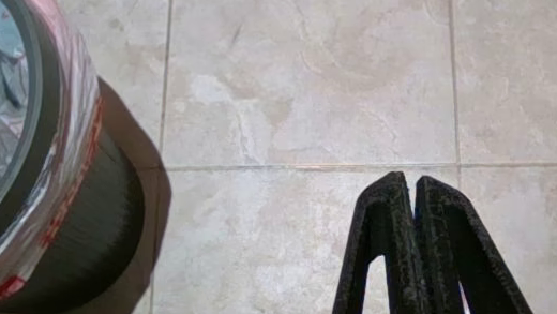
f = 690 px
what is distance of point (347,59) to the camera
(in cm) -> 73.7
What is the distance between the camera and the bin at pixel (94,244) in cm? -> 61.6
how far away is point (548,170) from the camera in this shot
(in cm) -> 67.1
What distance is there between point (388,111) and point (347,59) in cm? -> 7.3
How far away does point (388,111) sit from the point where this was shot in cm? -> 71.4
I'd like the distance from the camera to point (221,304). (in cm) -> 67.5
